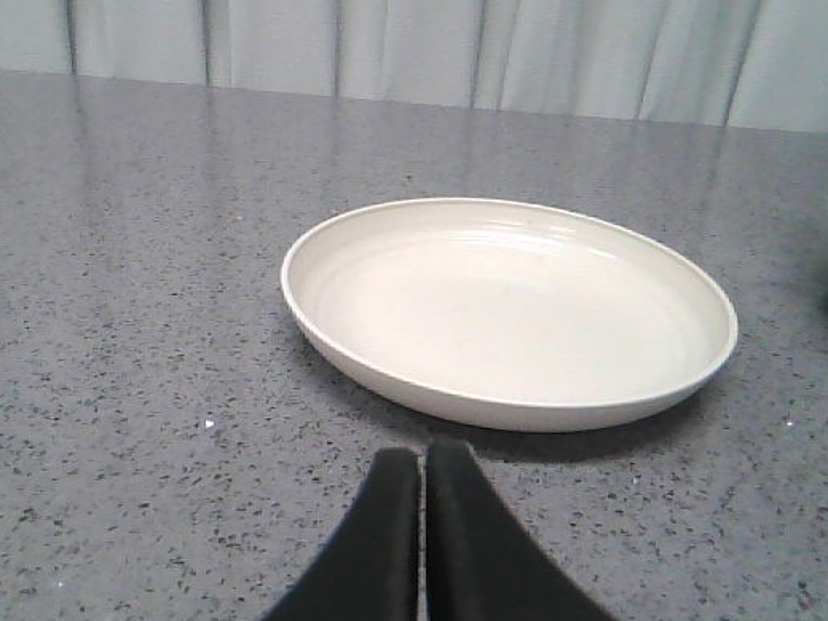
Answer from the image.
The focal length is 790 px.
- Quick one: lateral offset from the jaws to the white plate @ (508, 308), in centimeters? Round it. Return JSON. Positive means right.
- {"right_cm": 5}
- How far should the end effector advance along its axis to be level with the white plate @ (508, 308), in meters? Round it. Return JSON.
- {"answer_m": 0.24}
